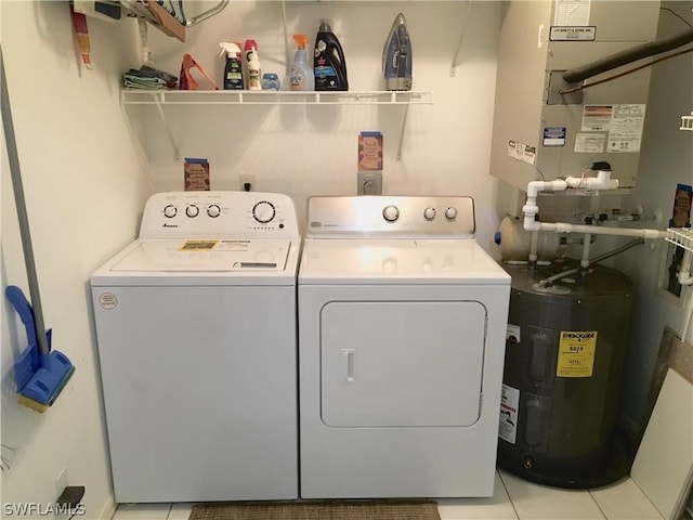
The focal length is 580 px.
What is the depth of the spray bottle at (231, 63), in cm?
224.8
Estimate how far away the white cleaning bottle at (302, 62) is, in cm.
225.0
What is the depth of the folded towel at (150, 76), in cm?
212.1
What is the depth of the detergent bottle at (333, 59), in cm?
223.8
